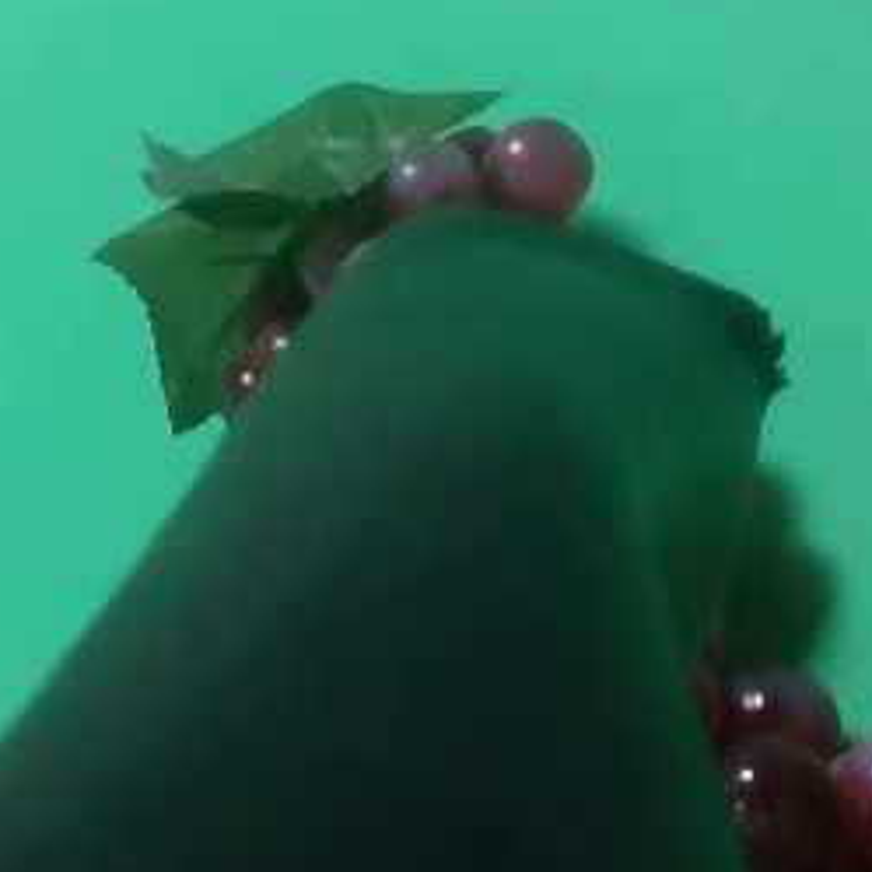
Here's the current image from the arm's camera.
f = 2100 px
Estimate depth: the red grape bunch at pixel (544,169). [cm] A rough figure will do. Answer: ~35 centimetres.
